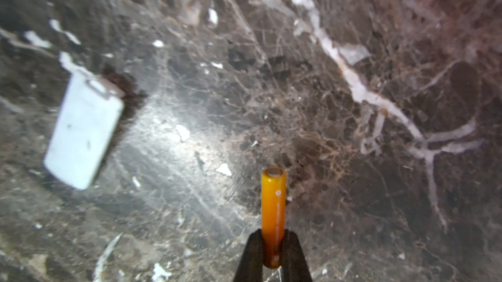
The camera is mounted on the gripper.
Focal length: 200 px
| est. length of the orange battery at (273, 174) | 4.3 cm |
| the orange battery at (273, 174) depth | 8.0 cm |
